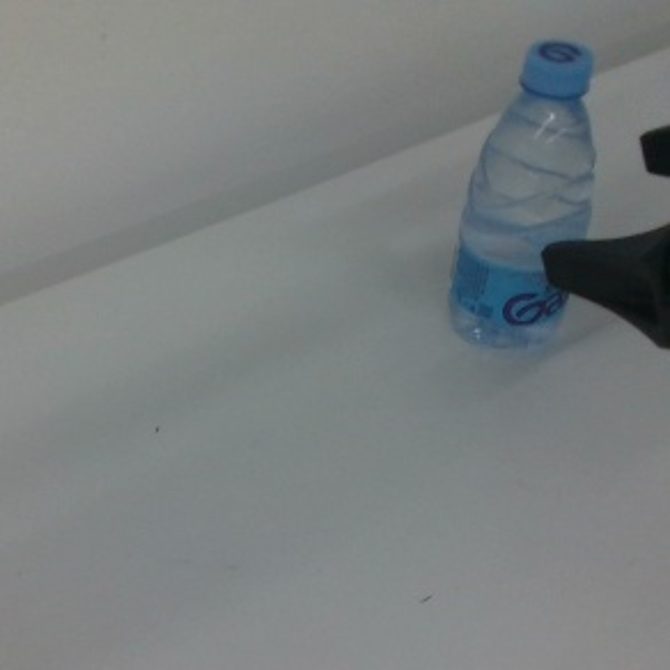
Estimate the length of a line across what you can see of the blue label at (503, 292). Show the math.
Physical size ≈ 5.9 cm
Opposite edges: (454, 276), (558, 311)
Apparent size = √((558 − 454)² + (311 − 276)²) = 110 px
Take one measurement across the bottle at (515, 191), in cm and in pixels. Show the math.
Physical size ≈ 6.3 cm
Opposite edges: (470, 181), (591, 209)
Apparent size = √((591 − 470)² + (209 − 181)²) = 124 px
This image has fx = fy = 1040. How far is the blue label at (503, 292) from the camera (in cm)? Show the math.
Distance from the camera = focal length × physical size ÷ apparent size = 1040 × 5.9 ÷ 110 = 55.8 cm
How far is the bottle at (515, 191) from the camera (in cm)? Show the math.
Distance from the camera = focal length × physical size ÷ apparent size = 1040 × 6.3 ÷ 124 = 52.8 cm
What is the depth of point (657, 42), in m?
0.883
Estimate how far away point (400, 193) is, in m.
0.688
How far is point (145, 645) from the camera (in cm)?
46.3
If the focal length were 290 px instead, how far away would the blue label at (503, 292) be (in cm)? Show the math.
Distance from the camera = focal length × physical size ÷ apparent size = 290 × 5.9 ÷ 110 = 15.6 cm
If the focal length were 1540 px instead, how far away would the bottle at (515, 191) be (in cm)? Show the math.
Distance from the camera = focal length × physical size ÷ apparent size = 1540 × 6.3 ÷ 124 = 78.2 cm
